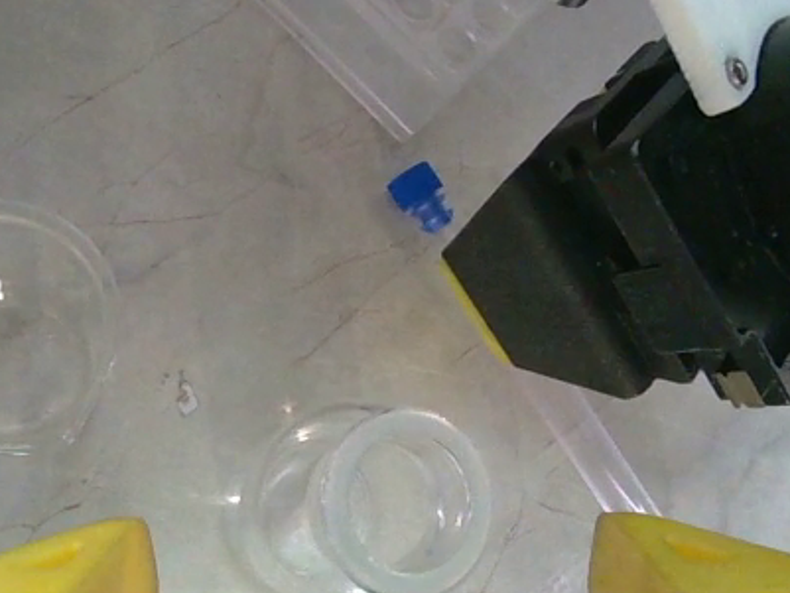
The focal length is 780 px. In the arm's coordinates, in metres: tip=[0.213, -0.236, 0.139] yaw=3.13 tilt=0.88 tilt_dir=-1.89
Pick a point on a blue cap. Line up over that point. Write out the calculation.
Blue cap: pixel (418, 196)
Spot straight below the gripper: (206, 559)
Offset right in the picture ≈ 0.057 m
Offset up in the picture ≈ 0.106 m
Picture right, in the arm's axes = (cos(yaw), sin(yaw)) = (cos(3.13), sin(3.13)) = (-1.000, 0.012)
Picture up, in the arm's axes = (-sin(yaw), cos(yaw)) = (-0.012, -1.000)
Move = offset right · picture right + offset up · picture up = 0.057 · (-1.000, 0.012) + 0.106 · (-0.012, -1.000) = (-0.058, -0.105) m
New position = tip + move = (0.213, -0.236) + (-0.058, -0.105) = (0.155, -0.341) m
Distance to move = √((-0.058)² + (-0.105)²) = 0.120 m
Lined up before the move (within 0.02 m)? 0.120 ≥ 0.02, so no
